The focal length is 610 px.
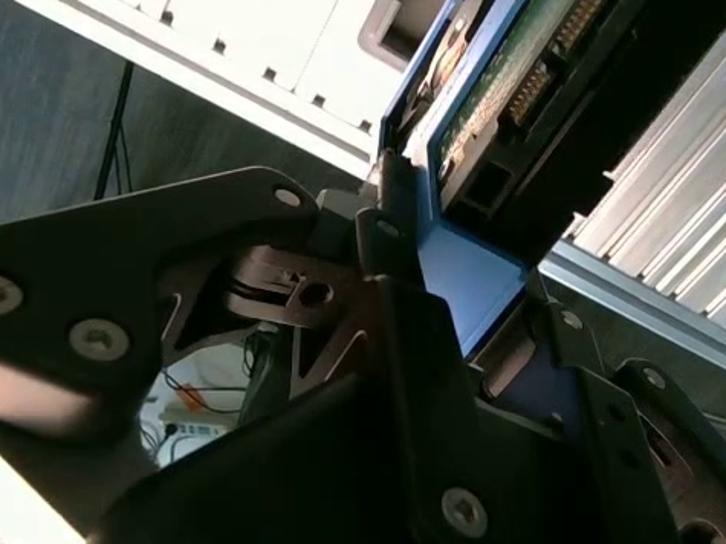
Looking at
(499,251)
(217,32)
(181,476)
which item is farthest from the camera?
(217,32)

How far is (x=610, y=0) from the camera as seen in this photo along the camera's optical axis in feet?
0.331

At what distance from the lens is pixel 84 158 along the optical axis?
138.0 centimetres

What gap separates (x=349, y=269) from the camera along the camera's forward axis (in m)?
0.111

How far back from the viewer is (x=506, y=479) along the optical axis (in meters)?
0.080

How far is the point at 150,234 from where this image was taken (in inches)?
3.47

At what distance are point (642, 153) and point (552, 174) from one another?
0.400 m

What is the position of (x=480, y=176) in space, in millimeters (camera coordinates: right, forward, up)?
(24, 120, 19)

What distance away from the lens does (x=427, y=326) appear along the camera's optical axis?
0.091 m

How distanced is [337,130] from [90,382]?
422mm

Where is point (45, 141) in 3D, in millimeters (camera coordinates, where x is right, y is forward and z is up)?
(-696, 1364, 287)

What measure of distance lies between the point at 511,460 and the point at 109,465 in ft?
0.167

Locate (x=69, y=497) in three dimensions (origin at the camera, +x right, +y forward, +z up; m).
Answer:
(-0.031, 0.065, -0.024)

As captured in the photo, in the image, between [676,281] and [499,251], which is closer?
[499,251]

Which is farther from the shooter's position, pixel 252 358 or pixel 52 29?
pixel 252 358

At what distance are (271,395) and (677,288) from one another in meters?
0.908

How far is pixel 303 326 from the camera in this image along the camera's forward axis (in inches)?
4.39

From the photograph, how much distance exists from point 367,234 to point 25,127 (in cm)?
147.1

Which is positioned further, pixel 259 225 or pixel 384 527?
pixel 259 225

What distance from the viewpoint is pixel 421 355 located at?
0.280 feet

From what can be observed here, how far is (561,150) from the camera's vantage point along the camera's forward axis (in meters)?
0.114

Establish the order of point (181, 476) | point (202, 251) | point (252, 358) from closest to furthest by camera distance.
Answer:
1. point (181, 476)
2. point (202, 251)
3. point (252, 358)

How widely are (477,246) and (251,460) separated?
7.2cm
